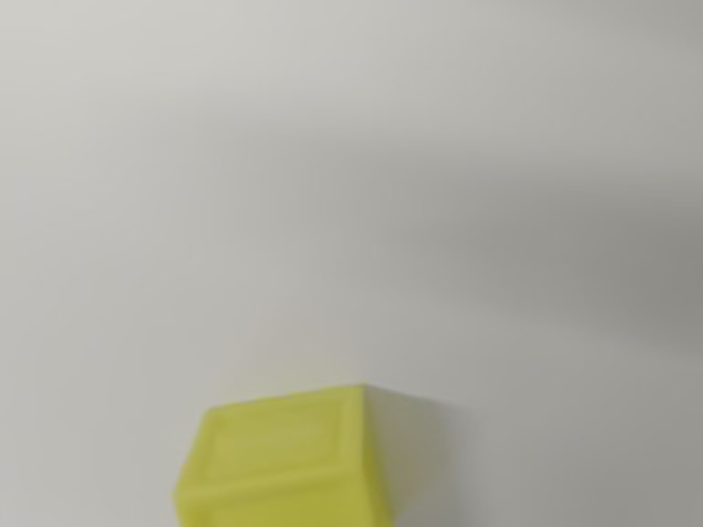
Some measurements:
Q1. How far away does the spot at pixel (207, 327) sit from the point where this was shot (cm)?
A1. 30.4 cm

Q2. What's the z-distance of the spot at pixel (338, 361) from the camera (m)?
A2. 0.306 m

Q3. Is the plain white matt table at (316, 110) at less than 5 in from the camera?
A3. no

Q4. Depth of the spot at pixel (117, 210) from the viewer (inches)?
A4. 11.5 in

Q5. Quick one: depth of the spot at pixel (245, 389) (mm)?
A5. 310 mm

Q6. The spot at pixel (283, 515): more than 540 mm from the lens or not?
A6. no

